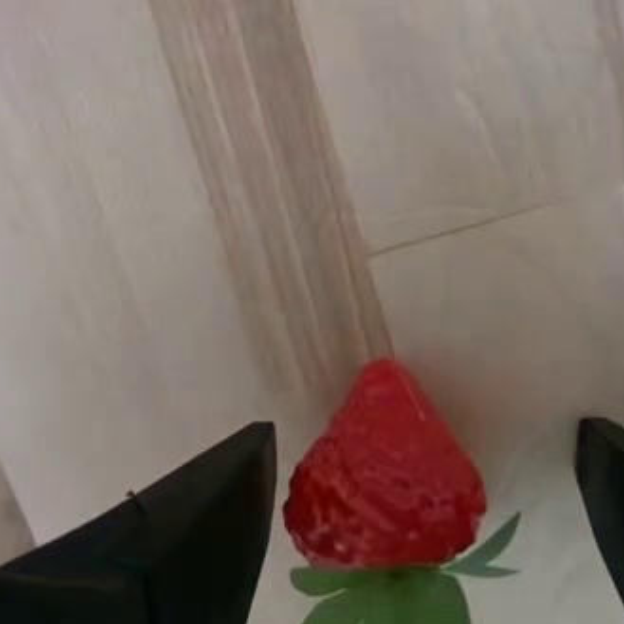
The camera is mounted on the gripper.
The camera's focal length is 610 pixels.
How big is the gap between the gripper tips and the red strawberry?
2.3 cm.

